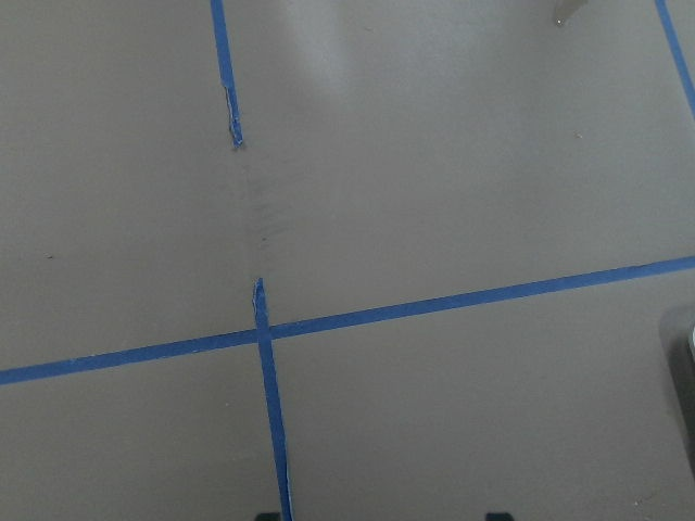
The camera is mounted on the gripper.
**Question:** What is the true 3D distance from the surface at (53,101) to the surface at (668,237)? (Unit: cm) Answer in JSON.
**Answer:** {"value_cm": 51}

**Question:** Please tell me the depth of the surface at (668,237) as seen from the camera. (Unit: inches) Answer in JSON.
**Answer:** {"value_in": 16}

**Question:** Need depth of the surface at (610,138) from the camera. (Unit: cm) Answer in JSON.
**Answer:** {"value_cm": 43}

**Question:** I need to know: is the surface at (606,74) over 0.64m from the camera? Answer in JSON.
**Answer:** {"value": false}

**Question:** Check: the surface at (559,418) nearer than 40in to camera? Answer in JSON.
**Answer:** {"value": true}

